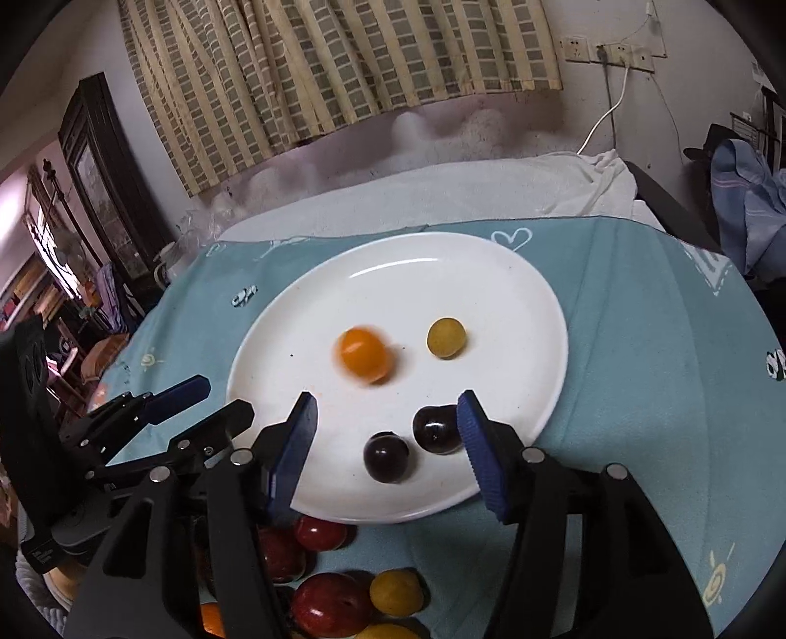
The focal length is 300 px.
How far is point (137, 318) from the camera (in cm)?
149.4
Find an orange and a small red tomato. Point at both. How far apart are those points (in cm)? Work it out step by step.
Orange: at (364, 353), depth ≈ 19.4 cm
Small red tomato: at (318, 536), depth ≈ 13.3 cm
Difference across the image ≈ 10.1 cm
Depth difference = 19.4 - 13.3 = 6.1 cm
Total distance = sqrt(difference across the image^2 + depth difference^2) = sqrt(10.1^2 + 6.1^2) = 11.8 cm
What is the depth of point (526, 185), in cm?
35.0
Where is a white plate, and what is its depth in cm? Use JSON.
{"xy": [397, 285], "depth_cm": 28.0}
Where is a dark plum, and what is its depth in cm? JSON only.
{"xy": [435, 429], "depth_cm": 15.1}
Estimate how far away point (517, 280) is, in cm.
21.6
